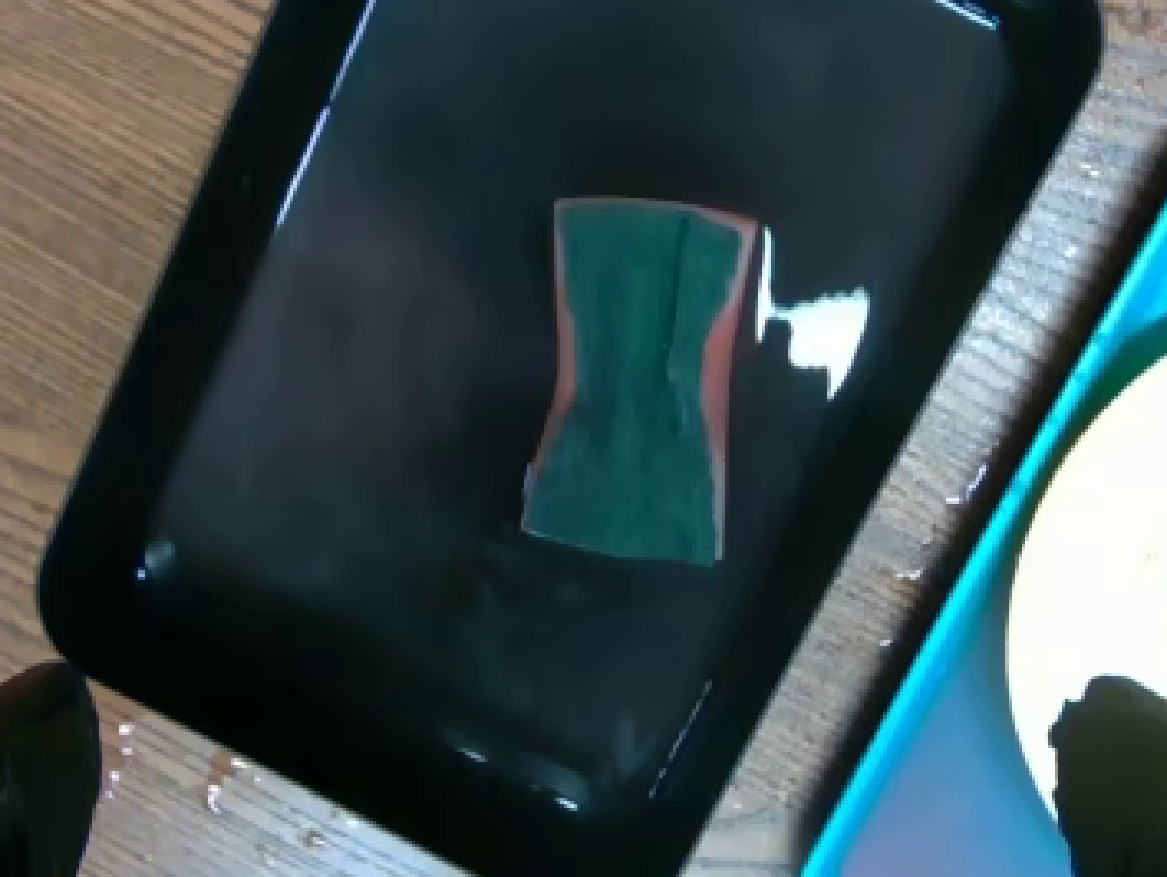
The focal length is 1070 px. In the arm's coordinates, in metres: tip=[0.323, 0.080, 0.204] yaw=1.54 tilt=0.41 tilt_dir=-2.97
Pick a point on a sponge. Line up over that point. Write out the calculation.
Sponge: pixel (654, 258)
Where the gripper would land: (635, 437)
Offset right in the picture ≈ 0.005 m
Offset up in the picture ≈ 0.046 m
Picture right, in the arm's axes = (cos(yaw), sin(yaw)) = (cos(1.54), sin(1.54)) = (0.031, 1.000)
Picture up, in the arm's axes = (-sin(yaw), cos(yaw)) = (-1.000, 0.031)
Move = offset right × picture right + offset up × picture up = 0.005 × (0.031, 1.000) + 0.046 × (-1.000, 0.031) = (-0.046, 0.006) m
Target = tip + move = (0.323, 0.080) + (-0.046, 0.006) = (0.277, 0.086) m
Distance to move = √((-0.046)² + 0.006²) = 0.046 m
Lined up to begin with (within 0.02 m)? 0.046 ≥ 0.02, so no
